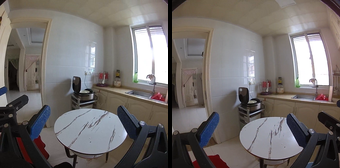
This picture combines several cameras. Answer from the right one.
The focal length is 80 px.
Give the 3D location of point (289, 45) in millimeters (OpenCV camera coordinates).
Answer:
(866, -993, 1810)

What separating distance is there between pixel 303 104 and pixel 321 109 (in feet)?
1.020

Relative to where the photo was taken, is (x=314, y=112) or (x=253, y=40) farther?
(x=253, y=40)

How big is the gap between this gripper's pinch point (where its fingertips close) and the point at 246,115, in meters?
1.260

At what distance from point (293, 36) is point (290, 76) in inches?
45.55

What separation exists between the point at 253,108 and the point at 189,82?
3.600 metres

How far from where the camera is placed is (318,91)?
1306 mm

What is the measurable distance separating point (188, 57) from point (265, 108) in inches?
164.15

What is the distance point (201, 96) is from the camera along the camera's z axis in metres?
3.226

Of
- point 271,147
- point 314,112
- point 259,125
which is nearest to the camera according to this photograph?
point 271,147

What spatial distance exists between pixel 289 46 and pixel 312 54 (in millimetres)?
599

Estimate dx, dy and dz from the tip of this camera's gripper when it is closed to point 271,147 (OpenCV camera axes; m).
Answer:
(0.084, 0.251, 0.175)

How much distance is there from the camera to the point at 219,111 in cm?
120.5

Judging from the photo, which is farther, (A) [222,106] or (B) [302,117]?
(A) [222,106]

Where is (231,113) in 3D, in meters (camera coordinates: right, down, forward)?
(-0.439, 0.515, 1.352)

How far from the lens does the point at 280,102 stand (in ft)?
4.482

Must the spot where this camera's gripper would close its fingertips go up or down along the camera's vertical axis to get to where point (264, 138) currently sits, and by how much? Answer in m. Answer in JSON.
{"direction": "down", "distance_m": 0.248}

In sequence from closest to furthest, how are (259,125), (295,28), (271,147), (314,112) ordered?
(271,147) → (259,125) → (314,112) → (295,28)

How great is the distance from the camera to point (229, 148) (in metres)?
1.005

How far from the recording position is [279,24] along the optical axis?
1556 mm

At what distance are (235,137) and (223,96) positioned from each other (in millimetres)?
866

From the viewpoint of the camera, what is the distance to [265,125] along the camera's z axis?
1.698 ft

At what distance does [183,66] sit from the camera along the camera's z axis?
2757mm

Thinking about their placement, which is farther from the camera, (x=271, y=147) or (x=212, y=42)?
(x=212, y=42)

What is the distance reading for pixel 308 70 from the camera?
159.5 centimetres

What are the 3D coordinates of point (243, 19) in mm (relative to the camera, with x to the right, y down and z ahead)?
(-254, -1485, 1448)

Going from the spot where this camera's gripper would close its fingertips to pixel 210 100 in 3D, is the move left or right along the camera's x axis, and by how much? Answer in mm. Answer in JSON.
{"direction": "left", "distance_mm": 699}
